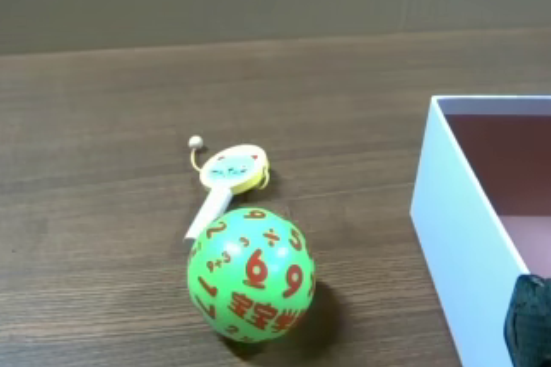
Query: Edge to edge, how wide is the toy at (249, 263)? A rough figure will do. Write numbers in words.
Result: six centimetres
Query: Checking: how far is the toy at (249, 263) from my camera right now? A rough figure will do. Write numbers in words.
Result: twenty-six centimetres
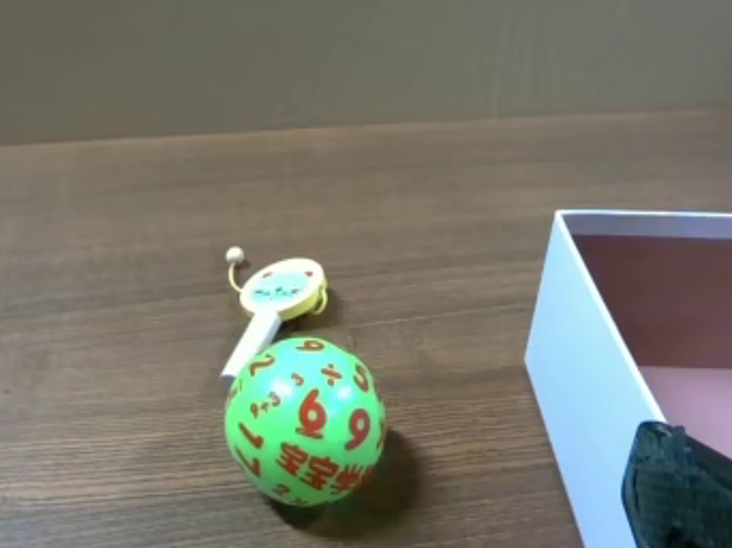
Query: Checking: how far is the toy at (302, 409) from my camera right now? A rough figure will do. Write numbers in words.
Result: twenty-six centimetres
